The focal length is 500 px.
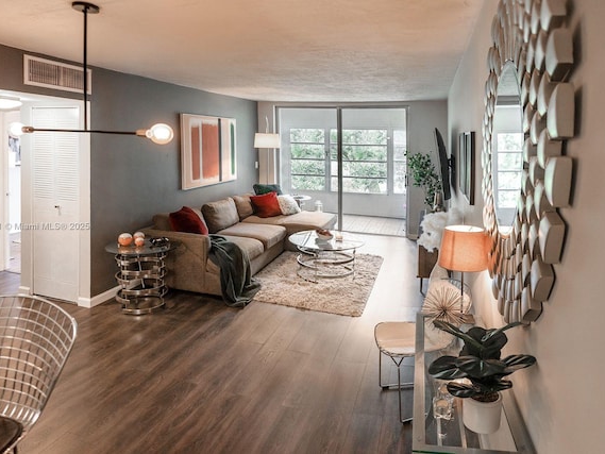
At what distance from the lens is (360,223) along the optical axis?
9514mm

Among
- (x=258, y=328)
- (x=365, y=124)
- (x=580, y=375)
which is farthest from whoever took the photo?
(x=365, y=124)

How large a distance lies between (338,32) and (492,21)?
1.24 metres

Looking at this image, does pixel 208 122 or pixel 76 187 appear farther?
pixel 208 122

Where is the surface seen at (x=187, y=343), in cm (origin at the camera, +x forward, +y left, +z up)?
(425, 97, -99)

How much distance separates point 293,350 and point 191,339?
0.91 metres

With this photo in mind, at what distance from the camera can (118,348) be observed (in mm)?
4118

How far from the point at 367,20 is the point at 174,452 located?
2727mm

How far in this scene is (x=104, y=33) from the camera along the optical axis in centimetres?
345

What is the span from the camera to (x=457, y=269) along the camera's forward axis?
2.36 meters

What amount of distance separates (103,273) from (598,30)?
508cm

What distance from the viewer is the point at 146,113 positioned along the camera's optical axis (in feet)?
18.9

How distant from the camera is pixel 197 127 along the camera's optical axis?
6901 mm

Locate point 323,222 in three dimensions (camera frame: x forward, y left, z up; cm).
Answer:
(759, -32, 6)

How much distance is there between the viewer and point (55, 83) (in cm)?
453

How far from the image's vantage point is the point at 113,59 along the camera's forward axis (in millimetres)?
4478

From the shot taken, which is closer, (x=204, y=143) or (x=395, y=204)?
(x=204, y=143)

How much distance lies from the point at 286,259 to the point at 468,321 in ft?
14.9

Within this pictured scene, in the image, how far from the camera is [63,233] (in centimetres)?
518

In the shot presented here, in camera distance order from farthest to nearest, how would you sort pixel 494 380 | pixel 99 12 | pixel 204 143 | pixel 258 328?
1. pixel 204 143
2. pixel 258 328
3. pixel 99 12
4. pixel 494 380

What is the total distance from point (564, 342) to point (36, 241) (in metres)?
5.44

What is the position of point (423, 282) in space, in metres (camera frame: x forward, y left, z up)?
(6.22, -1.49, -0.68)

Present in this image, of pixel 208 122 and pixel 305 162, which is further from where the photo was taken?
pixel 305 162
